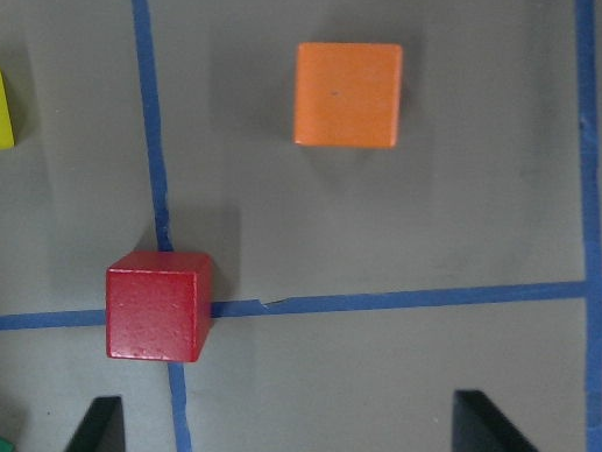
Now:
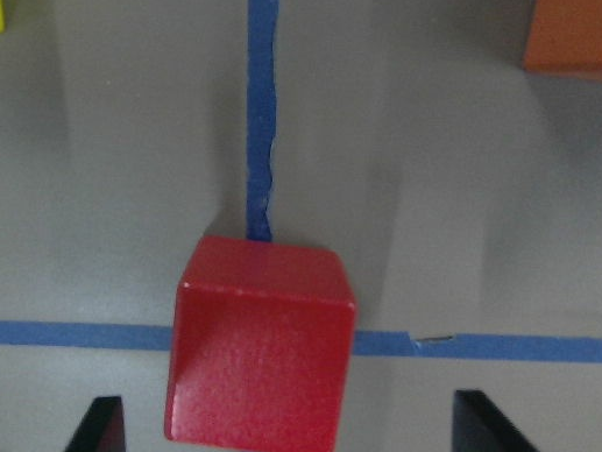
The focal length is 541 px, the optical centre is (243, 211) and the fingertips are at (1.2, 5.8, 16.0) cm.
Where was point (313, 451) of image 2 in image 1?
[188, 356]
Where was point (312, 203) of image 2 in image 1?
[193, 227]
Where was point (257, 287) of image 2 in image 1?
[147, 268]
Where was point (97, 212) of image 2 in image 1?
[72, 243]
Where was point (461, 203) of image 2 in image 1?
[276, 220]
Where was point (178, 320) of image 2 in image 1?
[108, 290]
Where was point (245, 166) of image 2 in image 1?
[152, 209]
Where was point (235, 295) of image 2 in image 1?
[135, 273]
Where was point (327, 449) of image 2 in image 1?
[197, 355]
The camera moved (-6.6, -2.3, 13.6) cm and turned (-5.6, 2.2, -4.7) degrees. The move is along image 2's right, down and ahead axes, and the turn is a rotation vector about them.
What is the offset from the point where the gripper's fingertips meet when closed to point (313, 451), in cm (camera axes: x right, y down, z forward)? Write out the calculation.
Match in image 1: (188, 356)
Lens distortion: small
Corrected for the turn = (188, 356) rotated by (5.6, -2.2, 4.7) degrees = (159, 296)
Shift in y = 296 − 451 = -155 px
Pixels from centre = 296 − 211 = 85 px
Depth = (focal length × move down − pixels from centre × move ahead) / shift = (541 × (-2.3) − 85 × 13.6) / (-155) = (-1244.3 − 1156) / (-155) = -2400.3 / (-155) = 15.5 cm
Right of the camera = (x − centre x) × depth / focal length = (313 − 243) × 15.5 / 541 = 2.0 cm
Down from the camera = (y − centre y) × depth / focal length = (451 − 211) × 15.5 / 541 = 6.9 cm
Offset = (right, down, depth) − fingertips = (2.0, 6.9, 15.5) − (1.2, 5.8, 16.0) = (0.8, 1.1, -0.5) cm
Would the fingertips close on that exact spot? maybe
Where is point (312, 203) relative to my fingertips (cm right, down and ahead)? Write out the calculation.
Match in image 1: (193, 227)
Lens distortion: small
Corrected for the turn = (193, 227) rotated by (5.6, -2.2, 4.7) degrees = (173, 169)
Shift in x = 173 − 312 = -139 px
Pixels from centre = 173 − 243 = -70 px
Depth = (focal length × move right − pixels from centre × move ahead) / shift = (541 × (-6.6) − (-70) × 13.6) / (-139) = (-3570.6 − (-952)) / (-139) = -2618.6 / (-139) = 18.8 cm
Right of the camera = (x − centre x) × depth / focal length = (312 − 243) × 18.8 / 541 = 2.4 cm
Down from the camera = (y − centre y) × depth / focal length = (203 − 211) × 18.8 / 541 = -0.3 cm
Offset = (right, down, depth) − fingertips = (2.4, -0.3, 18.8) − (1.2, 5.8, 16.0) = (1.2, -6.1, 2.8) cm
Would the fingertips close on that exact spot? no
